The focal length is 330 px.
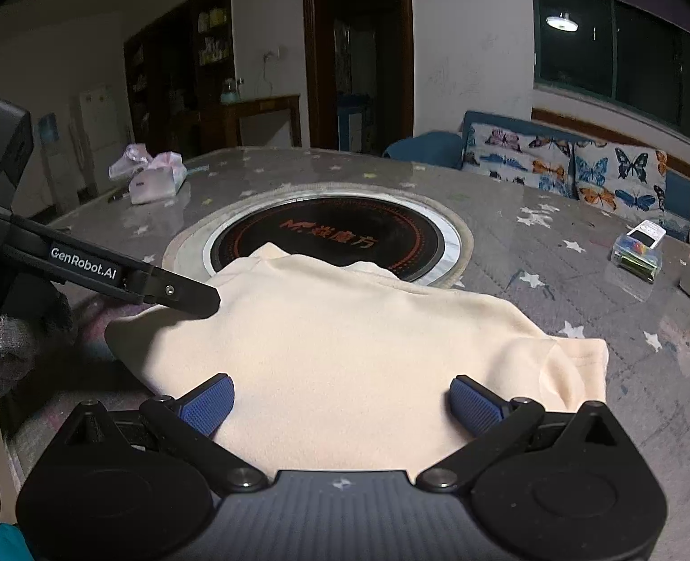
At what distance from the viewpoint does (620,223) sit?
1.287ft

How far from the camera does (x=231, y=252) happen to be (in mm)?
321

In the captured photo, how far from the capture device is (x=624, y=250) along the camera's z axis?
0.276 metres

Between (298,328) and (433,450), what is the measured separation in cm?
9.8

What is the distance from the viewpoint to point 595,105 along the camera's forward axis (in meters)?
1.626

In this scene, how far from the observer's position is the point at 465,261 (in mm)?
286

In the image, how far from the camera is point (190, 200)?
46.9 centimetres

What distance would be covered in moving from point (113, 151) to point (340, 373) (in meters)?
4.572

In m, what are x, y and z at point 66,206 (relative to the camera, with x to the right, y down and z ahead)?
(-3.503, -1.004, 3.040)

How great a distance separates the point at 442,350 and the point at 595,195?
1.838m

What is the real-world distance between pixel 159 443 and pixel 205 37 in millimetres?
3873

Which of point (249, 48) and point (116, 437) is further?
point (249, 48)

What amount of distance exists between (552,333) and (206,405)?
0.218 m

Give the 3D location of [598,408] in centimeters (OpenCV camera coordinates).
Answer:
(7.5, 3.6, 7.1)

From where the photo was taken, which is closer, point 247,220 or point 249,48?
point 247,220

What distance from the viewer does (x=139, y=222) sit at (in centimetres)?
41.2

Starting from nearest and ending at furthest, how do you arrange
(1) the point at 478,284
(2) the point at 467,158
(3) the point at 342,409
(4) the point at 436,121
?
(3) the point at 342,409 → (1) the point at 478,284 → (2) the point at 467,158 → (4) the point at 436,121

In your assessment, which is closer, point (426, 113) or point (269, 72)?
point (426, 113)

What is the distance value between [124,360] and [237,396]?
8.4cm

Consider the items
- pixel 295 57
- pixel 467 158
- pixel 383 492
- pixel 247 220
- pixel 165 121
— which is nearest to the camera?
pixel 383 492

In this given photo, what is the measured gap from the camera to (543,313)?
0.219m

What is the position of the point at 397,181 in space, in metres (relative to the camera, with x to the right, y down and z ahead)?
(0.080, -0.152, 0.492)

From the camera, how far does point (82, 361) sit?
0.183 metres
